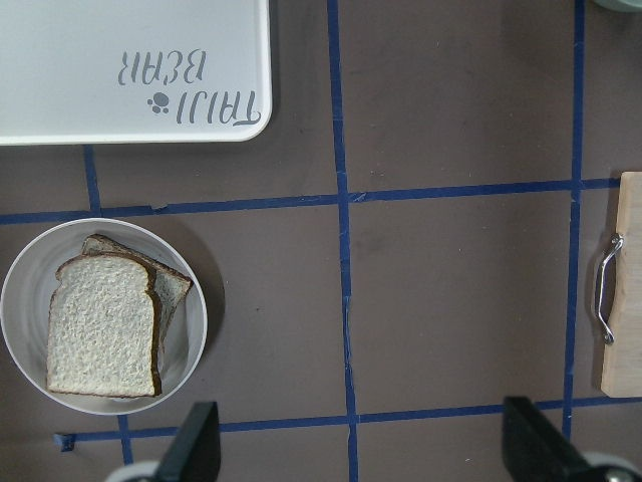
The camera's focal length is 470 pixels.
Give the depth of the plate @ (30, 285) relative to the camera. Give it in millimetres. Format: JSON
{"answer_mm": 459}

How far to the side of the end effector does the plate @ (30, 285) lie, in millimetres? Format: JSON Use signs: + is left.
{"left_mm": 301}

